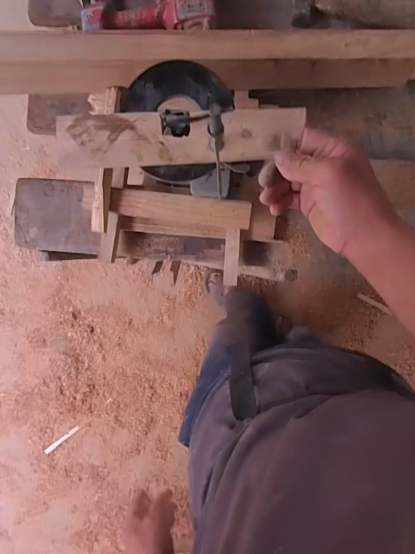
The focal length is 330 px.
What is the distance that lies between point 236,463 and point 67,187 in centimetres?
59.6

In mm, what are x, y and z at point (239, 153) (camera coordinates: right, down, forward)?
(41, -160, 424)

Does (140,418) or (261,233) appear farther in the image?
(140,418)

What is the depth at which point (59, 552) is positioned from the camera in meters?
1.40

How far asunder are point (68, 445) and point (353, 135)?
148.2 cm

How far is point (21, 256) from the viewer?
1372 mm

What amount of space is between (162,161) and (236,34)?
0.30m

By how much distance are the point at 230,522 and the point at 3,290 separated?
1.43 meters

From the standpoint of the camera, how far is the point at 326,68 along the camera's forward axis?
0.56 meters

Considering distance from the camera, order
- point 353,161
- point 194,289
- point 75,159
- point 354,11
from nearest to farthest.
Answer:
point 353,161 → point 75,159 → point 354,11 → point 194,289

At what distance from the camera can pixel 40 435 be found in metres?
1.37

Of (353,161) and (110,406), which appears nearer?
(353,161)

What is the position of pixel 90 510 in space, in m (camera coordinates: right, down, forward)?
(-0.492, 0.976, 1.374)

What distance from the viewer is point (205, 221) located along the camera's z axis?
58.4 centimetres

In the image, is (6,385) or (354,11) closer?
(354,11)

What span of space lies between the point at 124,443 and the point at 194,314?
1.993 feet

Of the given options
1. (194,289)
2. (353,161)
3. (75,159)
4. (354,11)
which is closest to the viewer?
(353,161)

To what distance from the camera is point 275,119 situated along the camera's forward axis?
1.374ft

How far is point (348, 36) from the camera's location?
562 millimetres

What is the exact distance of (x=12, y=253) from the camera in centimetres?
137.0

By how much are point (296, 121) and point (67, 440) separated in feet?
4.78

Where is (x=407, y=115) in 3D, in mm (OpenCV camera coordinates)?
(381, -307, 626)

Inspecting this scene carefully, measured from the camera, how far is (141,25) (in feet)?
1.97
